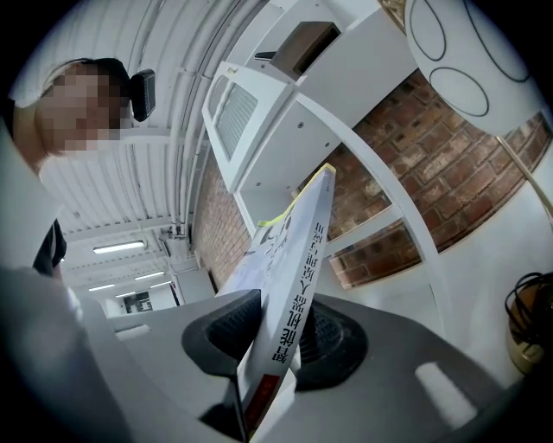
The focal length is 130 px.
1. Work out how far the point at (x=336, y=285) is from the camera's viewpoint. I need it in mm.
383
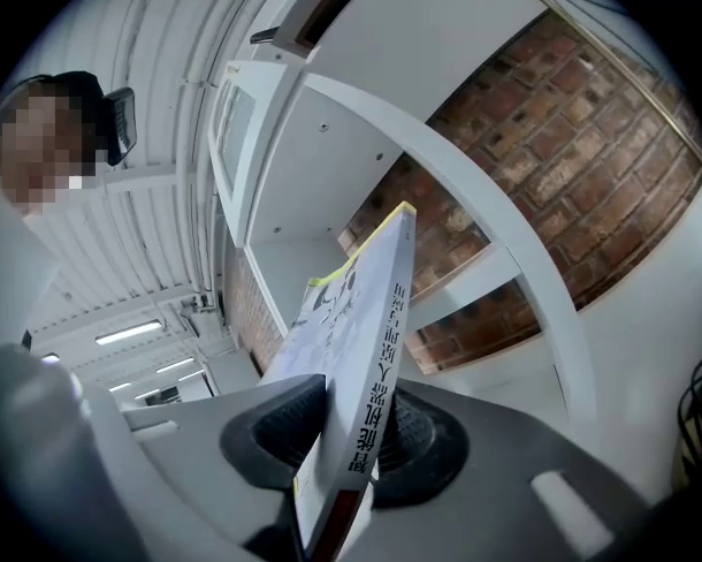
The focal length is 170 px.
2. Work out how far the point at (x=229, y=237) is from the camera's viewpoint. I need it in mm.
1521
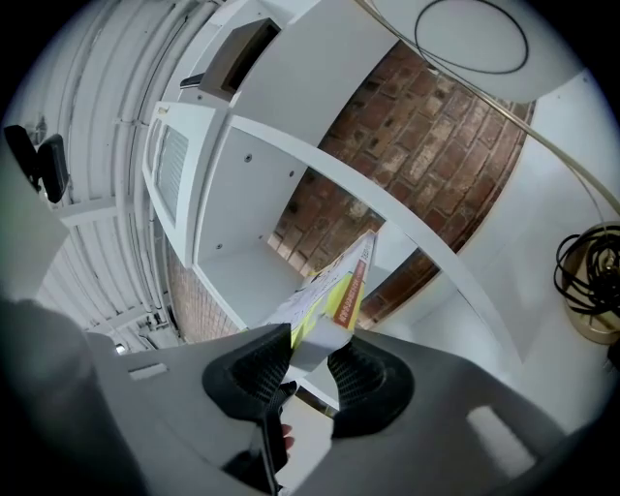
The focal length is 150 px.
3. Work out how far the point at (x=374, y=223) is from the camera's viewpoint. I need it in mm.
381
